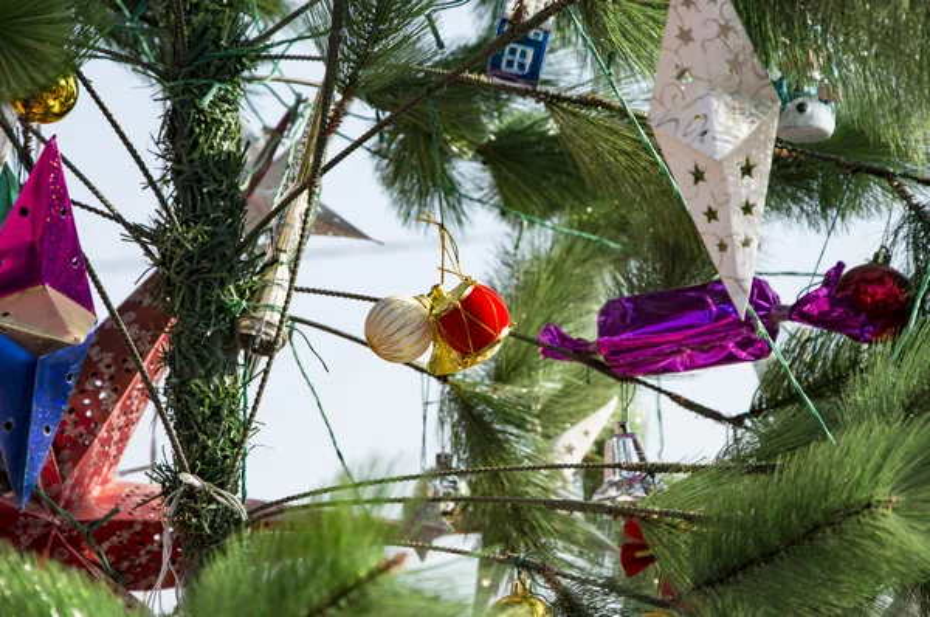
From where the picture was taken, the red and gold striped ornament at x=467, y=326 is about 1.64 metres away.
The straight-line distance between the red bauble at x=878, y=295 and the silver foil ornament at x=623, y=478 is 0.25 metres.
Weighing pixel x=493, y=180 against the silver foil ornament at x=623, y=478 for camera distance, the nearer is the silver foil ornament at x=623, y=478.
